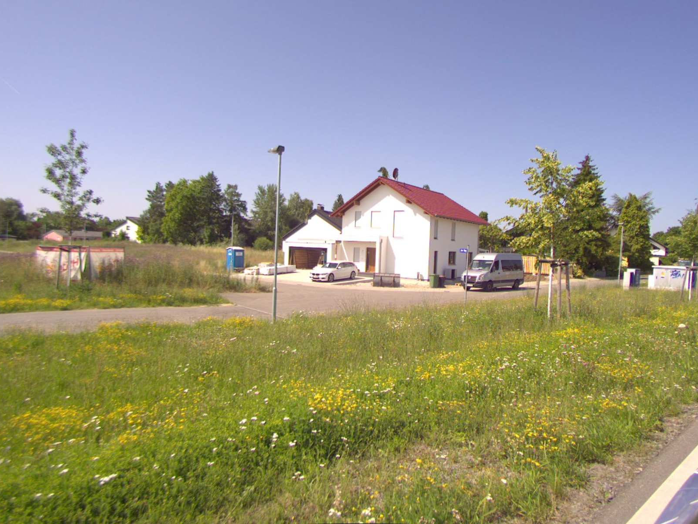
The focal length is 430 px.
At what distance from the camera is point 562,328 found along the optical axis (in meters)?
7.89

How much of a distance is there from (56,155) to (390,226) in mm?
25189

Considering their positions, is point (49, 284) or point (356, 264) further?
point (356, 264)

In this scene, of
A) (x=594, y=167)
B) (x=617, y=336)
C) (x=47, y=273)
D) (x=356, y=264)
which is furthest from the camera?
(x=594, y=167)

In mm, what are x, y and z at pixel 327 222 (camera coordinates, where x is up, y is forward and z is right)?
(6495, 73014, -3560)

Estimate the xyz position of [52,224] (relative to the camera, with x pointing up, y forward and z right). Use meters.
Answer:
(1.27, 15.42, -10.36)

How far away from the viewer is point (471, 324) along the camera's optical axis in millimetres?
10620

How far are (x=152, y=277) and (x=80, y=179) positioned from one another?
614 centimetres

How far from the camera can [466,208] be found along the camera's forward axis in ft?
140

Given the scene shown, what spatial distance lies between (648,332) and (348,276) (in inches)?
1058

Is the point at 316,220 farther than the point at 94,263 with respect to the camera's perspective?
Yes

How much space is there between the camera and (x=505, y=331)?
8.61 meters

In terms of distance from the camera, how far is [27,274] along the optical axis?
1863 cm

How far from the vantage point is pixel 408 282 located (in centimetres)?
3449

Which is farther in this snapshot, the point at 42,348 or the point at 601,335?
the point at 42,348

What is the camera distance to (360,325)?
10216 mm

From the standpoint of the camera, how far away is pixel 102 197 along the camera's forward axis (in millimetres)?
15597

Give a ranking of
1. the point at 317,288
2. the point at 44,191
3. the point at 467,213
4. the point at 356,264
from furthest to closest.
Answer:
the point at 467,213 → the point at 356,264 → the point at 317,288 → the point at 44,191

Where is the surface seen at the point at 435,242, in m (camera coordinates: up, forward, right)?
(1.56, 34.85, 7.03)

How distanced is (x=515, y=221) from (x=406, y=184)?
27898 mm

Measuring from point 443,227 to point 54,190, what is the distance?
27.6 meters

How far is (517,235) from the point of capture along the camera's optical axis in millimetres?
10745

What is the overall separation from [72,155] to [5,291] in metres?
4.92
